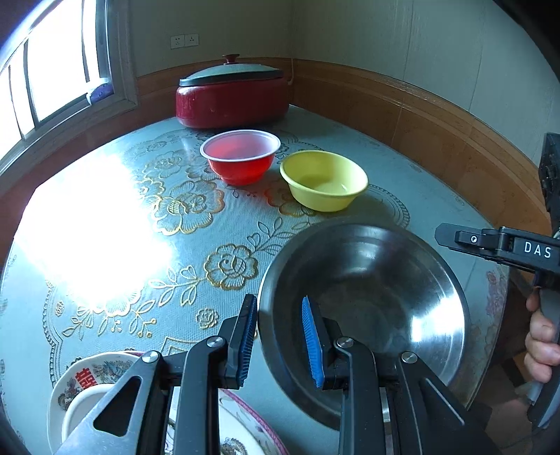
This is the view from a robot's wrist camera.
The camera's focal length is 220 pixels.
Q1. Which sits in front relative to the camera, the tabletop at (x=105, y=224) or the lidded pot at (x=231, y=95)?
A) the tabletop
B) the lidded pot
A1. A)

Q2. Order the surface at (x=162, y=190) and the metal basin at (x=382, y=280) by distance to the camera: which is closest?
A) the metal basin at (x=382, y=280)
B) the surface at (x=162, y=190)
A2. A)

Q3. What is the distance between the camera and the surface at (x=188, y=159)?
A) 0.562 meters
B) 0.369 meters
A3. B)

